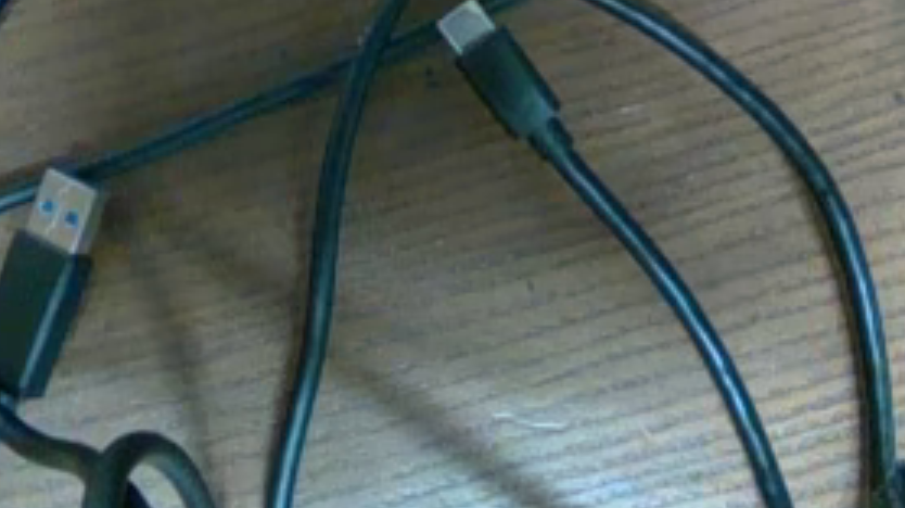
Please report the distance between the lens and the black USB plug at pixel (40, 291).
around 18.2 cm
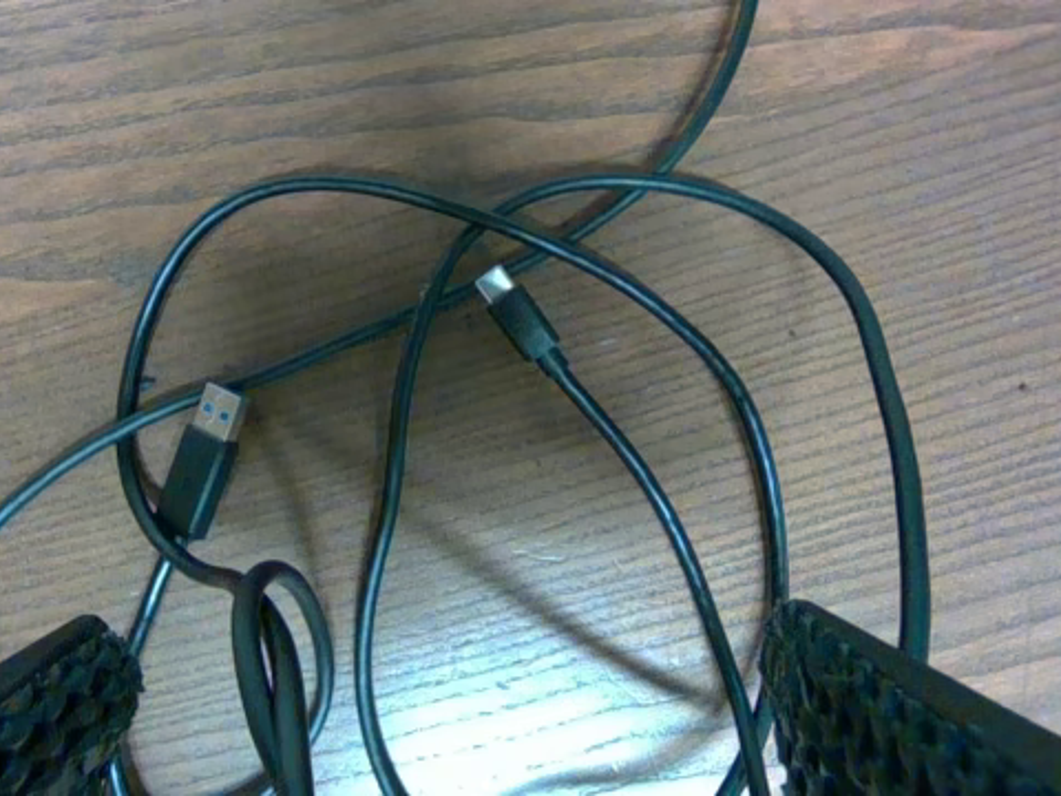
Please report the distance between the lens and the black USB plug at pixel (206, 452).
around 18.1 cm
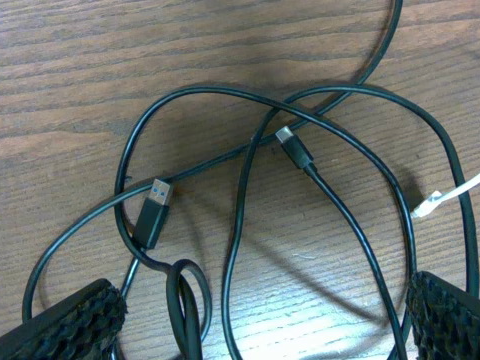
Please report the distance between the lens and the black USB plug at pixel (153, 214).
around 18.2 cm
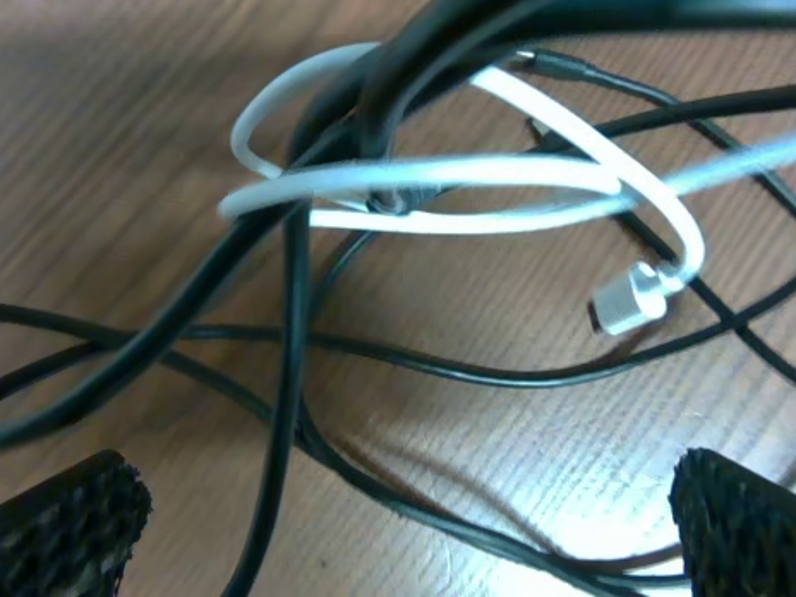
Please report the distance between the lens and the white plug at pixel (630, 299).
around 19.2 cm
